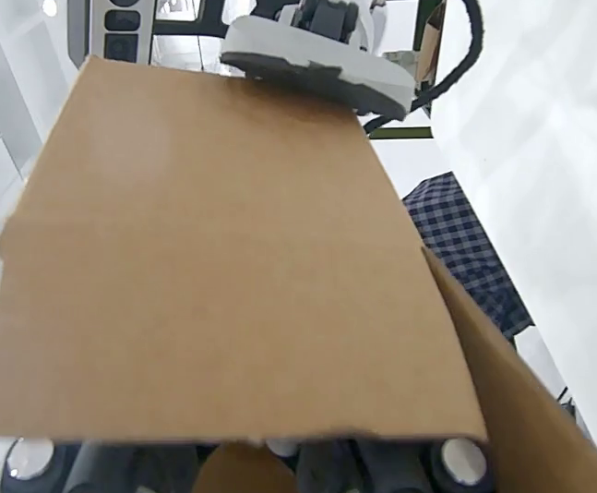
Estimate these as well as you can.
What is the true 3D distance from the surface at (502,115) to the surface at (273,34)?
approximately 14.4 in
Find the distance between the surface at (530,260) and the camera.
approximately 16.1 in
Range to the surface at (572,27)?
approximately 12.2 in
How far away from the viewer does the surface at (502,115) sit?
approximately 16.8 in
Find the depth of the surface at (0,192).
approximately 168.3 in
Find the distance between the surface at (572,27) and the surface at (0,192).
approximately 203.4 in
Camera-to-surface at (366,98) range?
approximately 5.1 in
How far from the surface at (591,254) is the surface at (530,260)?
approximately 3.4 in
